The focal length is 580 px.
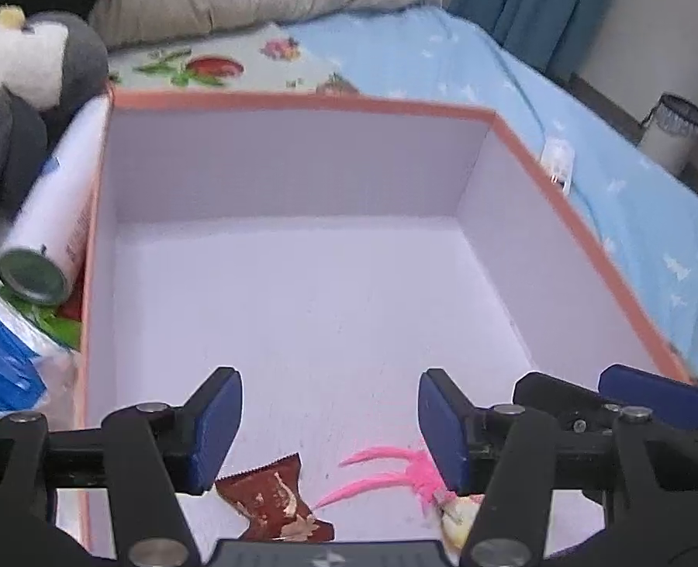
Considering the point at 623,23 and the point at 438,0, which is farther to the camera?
the point at 623,23

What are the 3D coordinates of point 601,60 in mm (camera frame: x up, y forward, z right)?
(904, 2117, 1054)

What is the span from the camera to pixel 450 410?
0.378ft

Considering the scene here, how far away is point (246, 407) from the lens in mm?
353

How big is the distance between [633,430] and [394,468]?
0.27 m

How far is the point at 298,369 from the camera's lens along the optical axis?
0.38 meters

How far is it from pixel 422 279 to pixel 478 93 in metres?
0.38

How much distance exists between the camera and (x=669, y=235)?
0.61 m

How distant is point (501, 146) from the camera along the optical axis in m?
0.44

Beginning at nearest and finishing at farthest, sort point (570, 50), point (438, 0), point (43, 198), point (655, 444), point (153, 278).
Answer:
point (655, 444) < point (43, 198) < point (153, 278) < point (438, 0) < point (570, 50)

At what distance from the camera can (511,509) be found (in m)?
0.07

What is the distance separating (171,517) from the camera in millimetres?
67

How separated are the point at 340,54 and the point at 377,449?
0.55 m

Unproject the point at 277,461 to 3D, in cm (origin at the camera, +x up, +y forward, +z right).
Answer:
(-10.2, 31.9, -4.0)

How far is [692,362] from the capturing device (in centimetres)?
47.7

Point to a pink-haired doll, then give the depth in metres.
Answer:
[395,481], 0.337 metres

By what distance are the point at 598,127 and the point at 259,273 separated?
1.943 feet

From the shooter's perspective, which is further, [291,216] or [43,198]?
[291,216]
